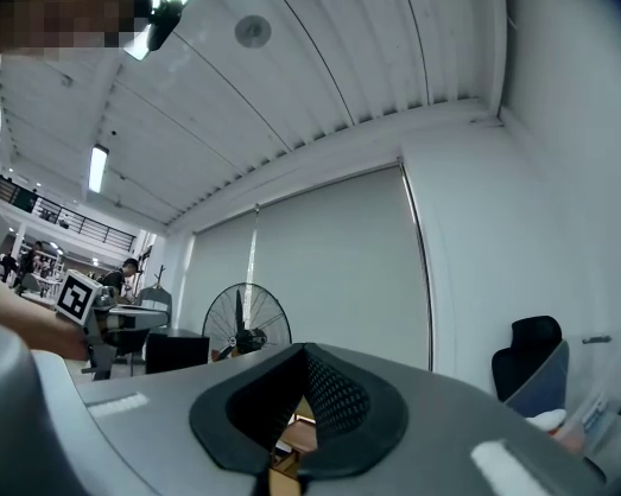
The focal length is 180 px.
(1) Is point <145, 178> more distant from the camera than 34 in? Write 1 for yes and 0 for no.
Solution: 1
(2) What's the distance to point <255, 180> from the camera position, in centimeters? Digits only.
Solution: 207.4
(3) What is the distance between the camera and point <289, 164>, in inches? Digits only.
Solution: 72.5
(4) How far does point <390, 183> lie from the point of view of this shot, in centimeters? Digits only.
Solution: 153.0
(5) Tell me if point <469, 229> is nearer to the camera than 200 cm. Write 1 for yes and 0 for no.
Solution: 1
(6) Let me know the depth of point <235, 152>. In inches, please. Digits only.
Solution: 73.8
